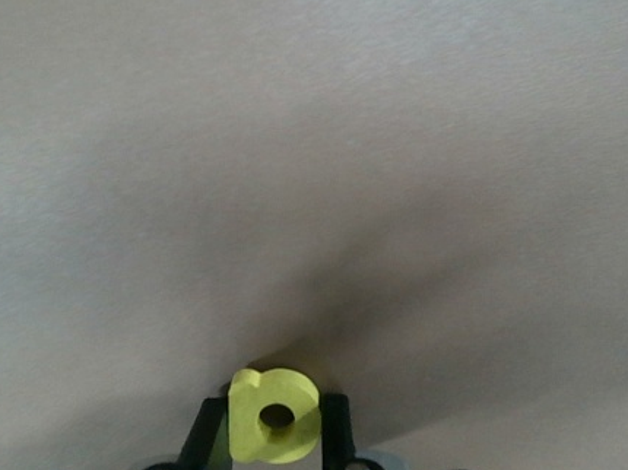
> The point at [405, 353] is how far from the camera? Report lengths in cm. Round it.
About 15 centimetres
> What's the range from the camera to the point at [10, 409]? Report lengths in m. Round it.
About 0.16 metres
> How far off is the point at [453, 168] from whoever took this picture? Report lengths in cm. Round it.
About 14 centimetres
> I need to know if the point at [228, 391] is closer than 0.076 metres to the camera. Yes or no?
No
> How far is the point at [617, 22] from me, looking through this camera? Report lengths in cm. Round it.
About 13 centimetres
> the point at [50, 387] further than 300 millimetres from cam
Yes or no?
No
